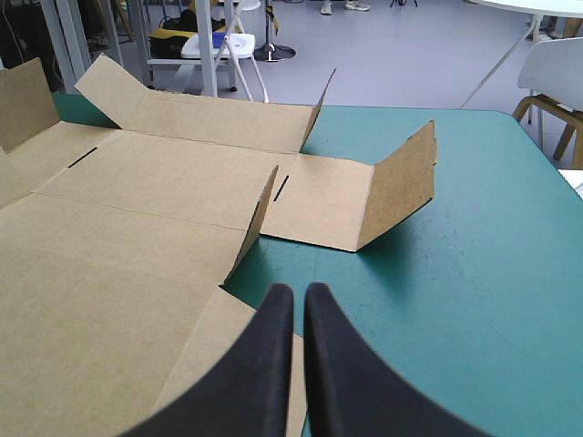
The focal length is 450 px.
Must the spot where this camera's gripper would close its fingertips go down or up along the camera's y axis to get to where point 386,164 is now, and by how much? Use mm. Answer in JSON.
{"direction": "up", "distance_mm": 73}

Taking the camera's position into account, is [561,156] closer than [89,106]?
No

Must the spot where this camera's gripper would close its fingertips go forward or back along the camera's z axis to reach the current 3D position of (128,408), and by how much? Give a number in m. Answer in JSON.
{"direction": "forward", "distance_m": 0.181}

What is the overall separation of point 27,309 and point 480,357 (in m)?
0.364

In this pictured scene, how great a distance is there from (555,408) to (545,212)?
26.6 cm

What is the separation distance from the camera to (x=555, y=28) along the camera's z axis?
313.5 cm

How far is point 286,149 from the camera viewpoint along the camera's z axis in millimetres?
630

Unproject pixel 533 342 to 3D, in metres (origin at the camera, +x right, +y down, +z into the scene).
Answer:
(0.196, 0.118, 0.367)

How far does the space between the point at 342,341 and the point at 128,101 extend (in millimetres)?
681

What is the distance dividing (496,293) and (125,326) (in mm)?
322

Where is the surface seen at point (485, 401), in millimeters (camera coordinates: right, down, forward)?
(139, 145, 322)

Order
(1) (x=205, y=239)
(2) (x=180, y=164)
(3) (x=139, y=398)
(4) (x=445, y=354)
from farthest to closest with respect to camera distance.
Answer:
(2) (x=180, y=164) → (1) (x=205, y=239) → (4) (x=445, y=354) → (3) (x=139, y=398)

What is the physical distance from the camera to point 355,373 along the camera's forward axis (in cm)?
7.7

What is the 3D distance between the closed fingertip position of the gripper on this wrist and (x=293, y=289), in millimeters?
285

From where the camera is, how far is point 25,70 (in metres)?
0.609

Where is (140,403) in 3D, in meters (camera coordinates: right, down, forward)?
(-0.101, 0.140, 0.307)

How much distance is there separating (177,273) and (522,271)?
12.94 inches

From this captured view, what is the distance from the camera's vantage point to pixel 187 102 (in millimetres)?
755

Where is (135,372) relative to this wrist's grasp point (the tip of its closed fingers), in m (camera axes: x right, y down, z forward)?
(-0.113, 0.094, 0.204)

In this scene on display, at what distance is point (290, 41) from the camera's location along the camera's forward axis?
144.47 inches

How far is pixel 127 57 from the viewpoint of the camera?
3151mm

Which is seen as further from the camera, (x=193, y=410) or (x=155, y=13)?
(x=155, y=13)

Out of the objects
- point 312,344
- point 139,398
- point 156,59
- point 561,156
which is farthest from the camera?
point 156,59

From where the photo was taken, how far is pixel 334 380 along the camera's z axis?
7.5cm

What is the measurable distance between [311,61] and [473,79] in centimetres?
111.4

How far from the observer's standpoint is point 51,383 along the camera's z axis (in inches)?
12.43

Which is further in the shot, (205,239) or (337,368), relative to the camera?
(205,239)
